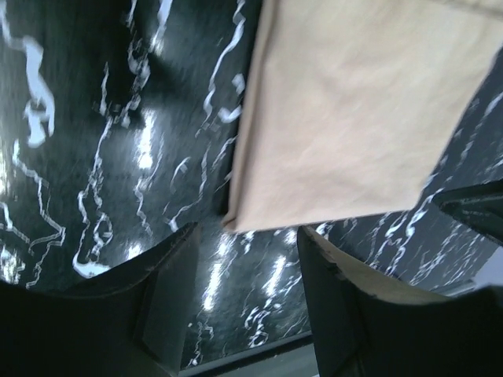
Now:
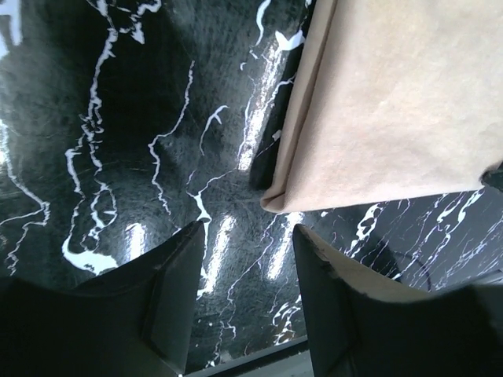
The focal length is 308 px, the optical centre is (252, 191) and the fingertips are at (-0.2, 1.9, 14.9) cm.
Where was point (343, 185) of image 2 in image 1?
[281, 211]
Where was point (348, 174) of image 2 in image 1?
[285, 202]
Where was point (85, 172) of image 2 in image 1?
[90, 207]
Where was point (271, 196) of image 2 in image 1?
[228, 220]
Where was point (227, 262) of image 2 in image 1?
[199, 272]
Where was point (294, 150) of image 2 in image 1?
[241, 186]
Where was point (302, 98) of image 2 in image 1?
[242, 151]
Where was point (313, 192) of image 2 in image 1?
[257, 216]
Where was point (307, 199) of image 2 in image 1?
[253, 221]
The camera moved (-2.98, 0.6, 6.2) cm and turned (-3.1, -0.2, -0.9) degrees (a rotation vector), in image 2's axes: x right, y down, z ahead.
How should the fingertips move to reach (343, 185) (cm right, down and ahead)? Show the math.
Same point in image 1: (281, 211)
Lens distortion: small
Without the rotation = (281, 211) rotated by (3.1, 0.2, 0.9) degrees = (282, 195)
Disparity in x = 282 - 343 = -61 px
Pixels from centre = 282 - 252 = 30 px
Depth = (focal length * move right - pixels from centre * move ahead) / disparity = (308 * (-2.98) - 30 * 6.2) / (-61) = (-917.84 - 186) / (-61) = -1103.84 / (-61) = 18.1 cm
Right of the camera = (x - centre x) * depth / focal length = (343 - 252) * 18.1 / 308 = 5.3 cm
Down from the camera = (y - centre y) * depth / focal length = (185 - 191) * 18.1 / 308 = -0.4 cm
Offset = (right, down, depth) - fingertips = (5.3, -0.4, 18.1) - (-0.2, 1.9, 14.9) = (5.5, -2.3, 3.2) cm
Between the fingers? no
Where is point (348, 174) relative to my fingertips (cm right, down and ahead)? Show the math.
Same point in image 1: (285, 202)
Lens distortion: small
Without the rotation = (285, 202) rotated by (3.1, 0.2, 0.9) degrees = (286, 186)
Disparity in x = 286 - 348 = -62 px
Pixels from centre = 286 - 252 = 34 px
Depth = (focal length * move right - pixels from centre * move ahead) / disparity = (308 * (-2.98) - 34 * 6.2) / (-62) = (-917.84 - 210.8) / (-62) = -1128.64 / (-62) = 18.2 cm
Right of the camera = (x - centre x) * depth / focal length = (348 - 252) * 18.2 / 308 = 5.7 cm
Down from the camera = (y - centre y) * depth / focal length = (174 - 191) * 18.2 / 308 = -1.0 cm
Offset = (right, down, depth) - fingertips = (5.7, -1.0, 18.2) - (-0.2, 1.9, 14.9) = (5.9, -2.9, 3.3) cm
Between the fingers? no
